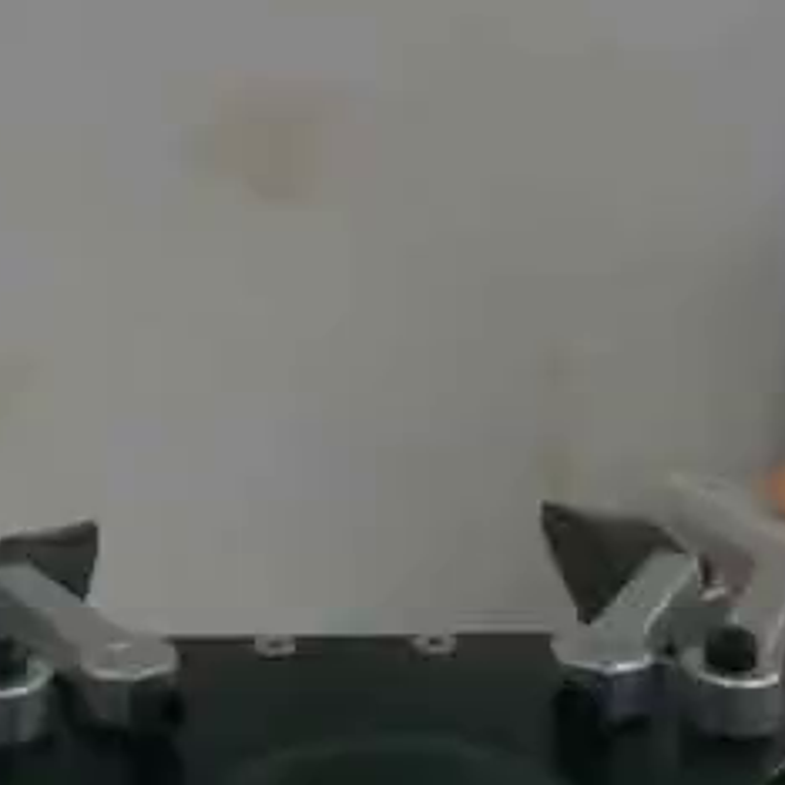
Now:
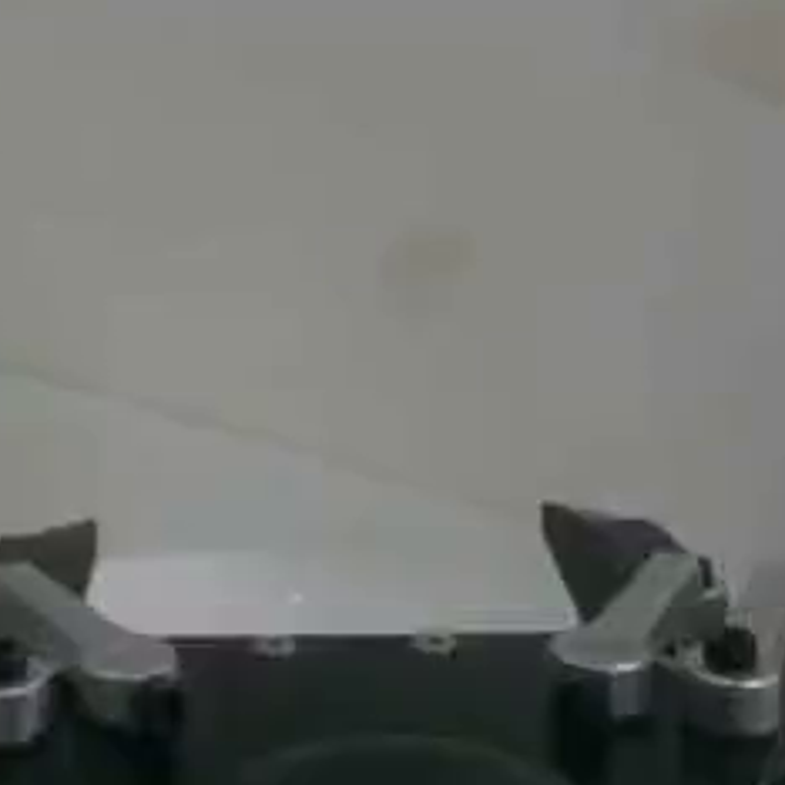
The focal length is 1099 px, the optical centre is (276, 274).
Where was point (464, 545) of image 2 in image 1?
hidden
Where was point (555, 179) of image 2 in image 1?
[82, 304]
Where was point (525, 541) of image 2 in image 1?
hidden
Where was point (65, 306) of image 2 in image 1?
out of view
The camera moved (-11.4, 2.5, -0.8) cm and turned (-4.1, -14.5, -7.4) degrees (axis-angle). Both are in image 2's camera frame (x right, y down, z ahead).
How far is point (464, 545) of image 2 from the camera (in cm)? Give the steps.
Match in image 1: hidden, so can't triangulate
Estimated depth ≈ 61.0 cm
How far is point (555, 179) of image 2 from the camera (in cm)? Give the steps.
Match in image 1: (82, 304)
Lens distortion: small
Corrected for the turn = (82, 304) rotated by (4.1, 14.5, 7.4) degrees = (364, 218)
Parallax in x = 364 - 555 = -191 px
Pixels from centre = 364 - 276 = 88 px
Depth = (focal length × move right - pixels from centre × move ahead) / parallax = (1099 × (-11.4) - 88 × (-0.8)) / (-191) = (-12528.6 - (-70.4)) / (-191) = -12458.2 / (-191) = 65.2 cm
